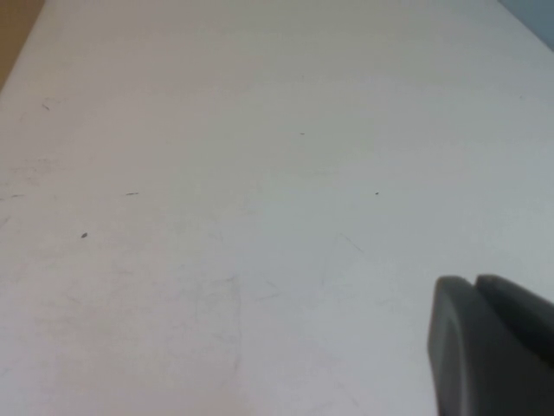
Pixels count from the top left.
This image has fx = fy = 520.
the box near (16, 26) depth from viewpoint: 21.6 inches
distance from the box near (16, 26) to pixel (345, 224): 16.9 inches
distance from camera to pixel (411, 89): 18.4 inches
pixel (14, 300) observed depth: 11.6 inches
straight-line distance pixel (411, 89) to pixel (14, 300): 14.0 inches
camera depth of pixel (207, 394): 9.8 inches
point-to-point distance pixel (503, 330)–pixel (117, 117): 15.9 inches
